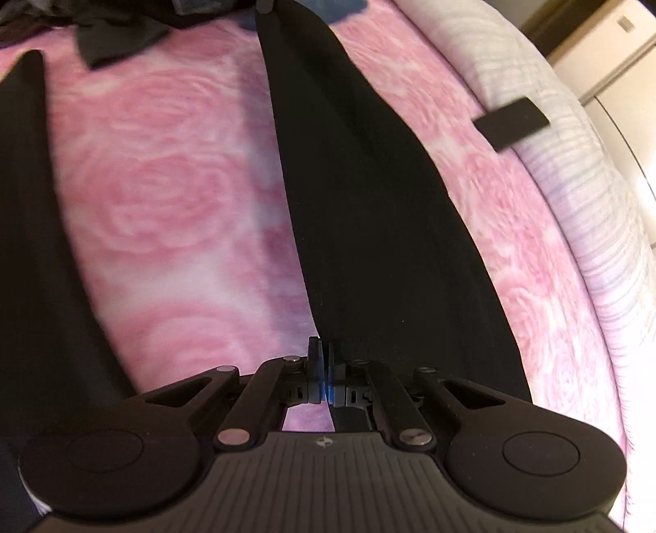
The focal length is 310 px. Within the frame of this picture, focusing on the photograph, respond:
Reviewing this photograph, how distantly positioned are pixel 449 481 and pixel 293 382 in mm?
63

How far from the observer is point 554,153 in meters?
0.400

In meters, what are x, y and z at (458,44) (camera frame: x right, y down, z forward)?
(0.268, -0.485, 0.442)

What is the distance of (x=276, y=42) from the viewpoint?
0.697ft

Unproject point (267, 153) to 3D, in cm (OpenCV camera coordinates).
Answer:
(-5.1, -10.8, 23.8)

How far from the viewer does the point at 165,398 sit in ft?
0.233

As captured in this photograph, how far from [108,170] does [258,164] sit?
122mm

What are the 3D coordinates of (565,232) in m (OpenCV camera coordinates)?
(0.427, -0.090, 0.423)

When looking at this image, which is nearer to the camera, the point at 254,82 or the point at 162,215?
the point at 162,215

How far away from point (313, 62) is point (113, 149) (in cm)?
18.1

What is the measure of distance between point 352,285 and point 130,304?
0.139 m

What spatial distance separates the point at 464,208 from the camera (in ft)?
1.047

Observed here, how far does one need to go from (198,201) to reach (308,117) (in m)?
0.101

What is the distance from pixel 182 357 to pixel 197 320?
0.025 metres

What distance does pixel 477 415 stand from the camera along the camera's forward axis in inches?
2.43

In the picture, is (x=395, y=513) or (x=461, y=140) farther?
(x=461, y=140)

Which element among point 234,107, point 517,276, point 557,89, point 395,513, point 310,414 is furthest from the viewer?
point 557,89

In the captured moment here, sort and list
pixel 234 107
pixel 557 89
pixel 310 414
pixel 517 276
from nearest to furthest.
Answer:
pixel 310 414 → pixel 234 107 → pixel 517 276 → pixel 557 89

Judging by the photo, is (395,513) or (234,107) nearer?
(395,513)

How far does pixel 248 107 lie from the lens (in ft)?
0.813

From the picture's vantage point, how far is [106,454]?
0.043m

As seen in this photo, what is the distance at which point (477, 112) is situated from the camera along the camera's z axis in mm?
452

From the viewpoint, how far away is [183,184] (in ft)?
0.653
